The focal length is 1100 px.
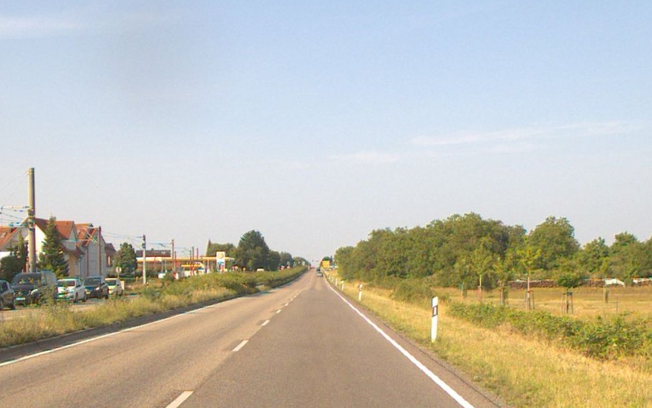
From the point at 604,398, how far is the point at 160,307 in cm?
3026

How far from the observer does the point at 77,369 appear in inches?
747

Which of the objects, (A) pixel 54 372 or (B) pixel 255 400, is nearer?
(B) pixel 255 400

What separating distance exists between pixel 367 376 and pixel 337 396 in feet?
11.0

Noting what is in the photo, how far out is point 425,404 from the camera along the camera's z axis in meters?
14.3

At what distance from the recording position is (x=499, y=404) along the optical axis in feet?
48.5

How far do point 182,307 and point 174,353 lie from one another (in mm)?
24266

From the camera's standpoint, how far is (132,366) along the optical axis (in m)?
19.8

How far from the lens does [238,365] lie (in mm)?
20377

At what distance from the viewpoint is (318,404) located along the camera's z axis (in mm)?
14164

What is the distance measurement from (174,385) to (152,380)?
864mm

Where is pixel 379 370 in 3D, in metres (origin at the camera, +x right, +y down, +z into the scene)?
(0.96, 2.85, 19.57)

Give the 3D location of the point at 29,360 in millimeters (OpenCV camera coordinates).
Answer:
(-5629, 2835, 20836)

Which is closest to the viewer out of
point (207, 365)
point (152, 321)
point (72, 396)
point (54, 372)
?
point (72, 396)

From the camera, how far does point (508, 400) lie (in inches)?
594

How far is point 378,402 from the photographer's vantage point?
572 inches

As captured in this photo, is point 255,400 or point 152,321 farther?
point 152,321

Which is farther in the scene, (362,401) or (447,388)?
(447,388)

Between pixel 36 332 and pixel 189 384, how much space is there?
799 centimetres

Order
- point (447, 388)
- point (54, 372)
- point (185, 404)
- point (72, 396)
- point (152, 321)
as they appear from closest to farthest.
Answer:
1. point (185, 404)
2. point (72, 396)
3. point (447, 388)
4. point (54, 372)
5. point (152, 321)

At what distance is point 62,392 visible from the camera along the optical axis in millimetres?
15057

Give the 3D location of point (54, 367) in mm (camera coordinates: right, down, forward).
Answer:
(-4789, 2741, 19281)

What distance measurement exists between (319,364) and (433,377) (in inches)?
119
